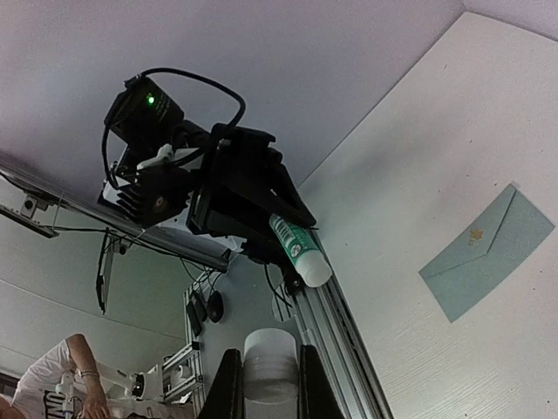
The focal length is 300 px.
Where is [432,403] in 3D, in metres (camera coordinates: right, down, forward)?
(0.244, 0.295, 0.347)

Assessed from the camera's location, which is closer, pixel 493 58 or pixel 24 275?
pixel 493 58

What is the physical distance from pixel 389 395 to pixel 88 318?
5.969 ft

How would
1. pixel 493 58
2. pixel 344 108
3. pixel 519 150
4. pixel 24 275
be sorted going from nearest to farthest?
pixel 519 150 < pixel 493 58 < pixel 344 108 < pixel 24 275

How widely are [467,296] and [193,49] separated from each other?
0.679 meters

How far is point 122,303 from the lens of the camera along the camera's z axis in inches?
60.37

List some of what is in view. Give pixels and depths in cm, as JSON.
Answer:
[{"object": "white cap", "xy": [270, 360], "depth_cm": 8.5}]

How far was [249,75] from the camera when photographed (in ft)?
2.007

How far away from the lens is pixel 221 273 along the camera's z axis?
960mm

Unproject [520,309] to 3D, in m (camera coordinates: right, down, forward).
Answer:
(0.352, 0.141, 0.308)

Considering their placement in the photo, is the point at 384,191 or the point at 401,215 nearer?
the point at 401,215

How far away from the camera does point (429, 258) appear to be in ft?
1.518

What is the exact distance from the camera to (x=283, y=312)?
2.216 feet

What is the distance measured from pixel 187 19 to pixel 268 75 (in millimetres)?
219

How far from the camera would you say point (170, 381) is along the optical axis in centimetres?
93.5

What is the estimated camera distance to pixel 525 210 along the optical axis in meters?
0.351

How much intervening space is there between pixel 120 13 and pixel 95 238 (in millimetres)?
1033

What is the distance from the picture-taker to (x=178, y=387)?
868 millimetres
